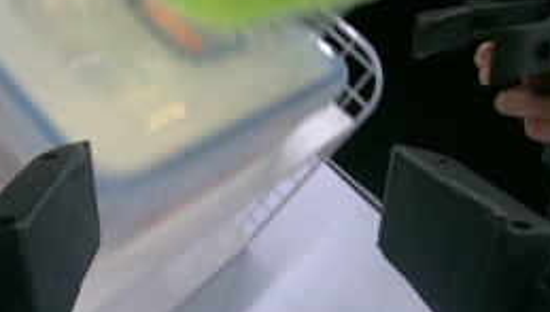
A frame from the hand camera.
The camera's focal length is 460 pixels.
Which of these two is further from the camera: the blue-rimmed box at x=124, y=92, pixel x=234, y=249? Answer: pixel x=234, y=249
the depth at pixel x=302, y=213 (mm)? Digits only. Answer: 594
What's the range from the camera to pixel x=268, y=105 (mm)? Digits only. Answer: 221
I'm trying to tell which is farther from the camera, pixel x=54, y=262 or pixel x=328, y=198. Answer: pixel x=328, y=198
